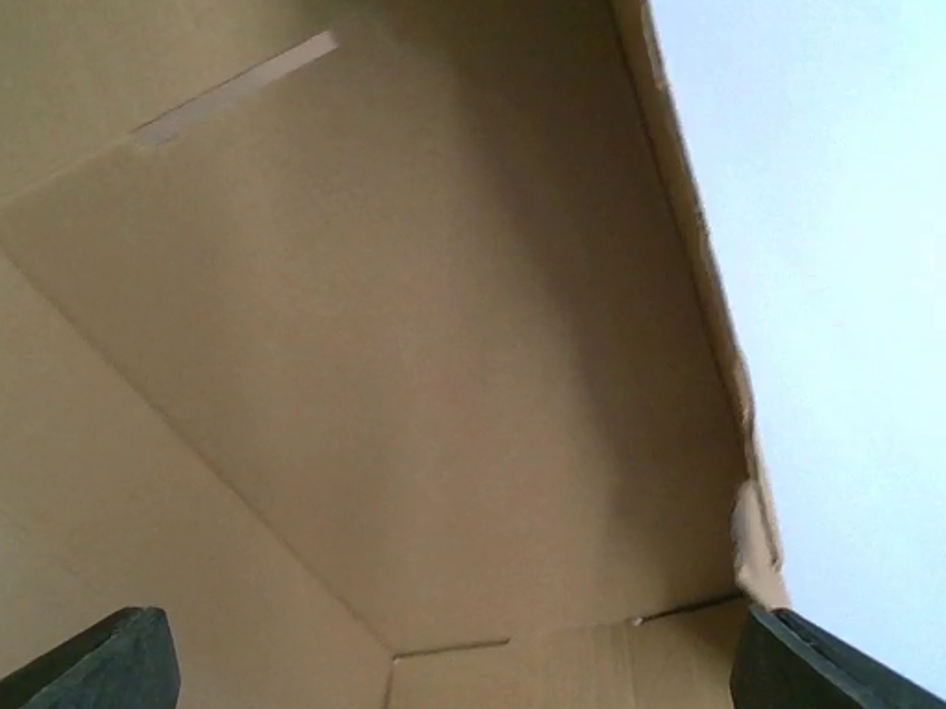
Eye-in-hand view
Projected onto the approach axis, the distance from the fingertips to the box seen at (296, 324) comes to 13.8 centimeters.
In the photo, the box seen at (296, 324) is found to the left of the gripper.
